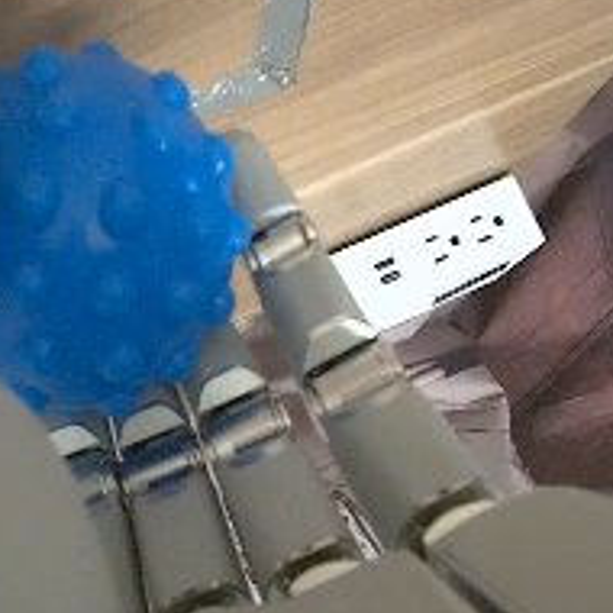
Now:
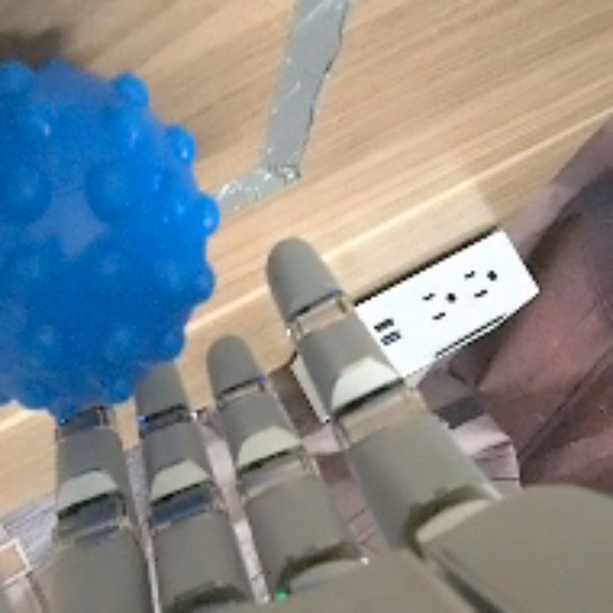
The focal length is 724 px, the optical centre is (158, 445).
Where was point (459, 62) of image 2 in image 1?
out of view
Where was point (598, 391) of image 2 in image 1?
[598, 350]
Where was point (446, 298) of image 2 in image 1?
[450, 241]
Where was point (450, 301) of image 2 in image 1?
[453, 245]
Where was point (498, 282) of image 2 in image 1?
[503, 228]
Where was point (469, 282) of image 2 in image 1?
[474, 226]
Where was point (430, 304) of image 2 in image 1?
[433, 247]
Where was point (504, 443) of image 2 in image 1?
[498, 395]
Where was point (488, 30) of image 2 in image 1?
out of view
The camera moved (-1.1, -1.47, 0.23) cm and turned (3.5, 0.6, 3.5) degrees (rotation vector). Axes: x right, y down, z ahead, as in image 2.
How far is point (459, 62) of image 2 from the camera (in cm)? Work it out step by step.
Match in image 1: out of view, so can't triangulate
Estimated depth ≈ 23.3 cm
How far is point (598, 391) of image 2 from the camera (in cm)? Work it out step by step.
Match in image 1: (598, 350)
Lens distortion: small, but non-square pixels can throw off triangulation
Estimated depth ≈ 52.7 cm
